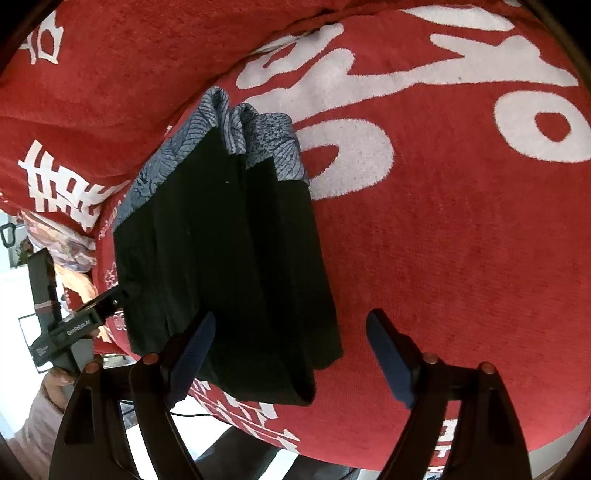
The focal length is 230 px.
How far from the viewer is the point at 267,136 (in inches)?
5.03

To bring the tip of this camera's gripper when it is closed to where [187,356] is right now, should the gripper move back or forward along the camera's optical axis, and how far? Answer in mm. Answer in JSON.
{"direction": "back", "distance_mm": 49}

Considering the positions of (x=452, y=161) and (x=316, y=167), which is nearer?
(x=452, y=161)

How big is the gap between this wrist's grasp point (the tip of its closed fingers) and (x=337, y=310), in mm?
36

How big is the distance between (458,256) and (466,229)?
0.017 metres

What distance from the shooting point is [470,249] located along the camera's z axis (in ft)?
0.328

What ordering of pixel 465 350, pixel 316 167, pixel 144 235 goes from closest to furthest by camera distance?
1. pixel 465 350
2. pixel 316 167
3. pixel 144 235

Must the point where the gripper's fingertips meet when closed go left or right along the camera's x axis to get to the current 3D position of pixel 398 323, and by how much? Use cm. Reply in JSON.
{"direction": "right", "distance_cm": 6.5}

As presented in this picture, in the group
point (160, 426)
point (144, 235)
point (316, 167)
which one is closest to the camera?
point (160, 426)

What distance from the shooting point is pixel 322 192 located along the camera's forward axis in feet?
0.493

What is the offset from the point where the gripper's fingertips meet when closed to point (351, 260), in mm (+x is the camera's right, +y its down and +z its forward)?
(37, -31, 12)

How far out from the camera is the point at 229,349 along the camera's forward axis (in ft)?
0.405

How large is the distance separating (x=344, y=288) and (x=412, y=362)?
78 mm

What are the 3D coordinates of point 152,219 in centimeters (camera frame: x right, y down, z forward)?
(-12.0, -2.8, 17.2)

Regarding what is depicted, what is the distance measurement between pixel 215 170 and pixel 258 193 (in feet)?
0.095

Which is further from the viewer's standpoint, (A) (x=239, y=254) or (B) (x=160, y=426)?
(A) (x=239, y=254)

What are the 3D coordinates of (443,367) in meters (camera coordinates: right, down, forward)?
(0.056, 0.043, 0.063)

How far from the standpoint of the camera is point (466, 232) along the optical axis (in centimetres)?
10.1

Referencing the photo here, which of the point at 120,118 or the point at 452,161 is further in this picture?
the point at 120,118

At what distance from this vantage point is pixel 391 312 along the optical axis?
0.128m

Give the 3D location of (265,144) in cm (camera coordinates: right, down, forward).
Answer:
(-1.5, -6.4, 12.6)

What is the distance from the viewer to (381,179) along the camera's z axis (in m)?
0.128

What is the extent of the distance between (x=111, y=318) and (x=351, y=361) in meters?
0.708

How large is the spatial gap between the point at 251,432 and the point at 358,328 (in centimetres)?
25.3

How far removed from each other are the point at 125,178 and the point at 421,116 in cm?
49.6

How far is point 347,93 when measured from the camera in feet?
0.439

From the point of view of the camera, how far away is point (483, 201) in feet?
0.307
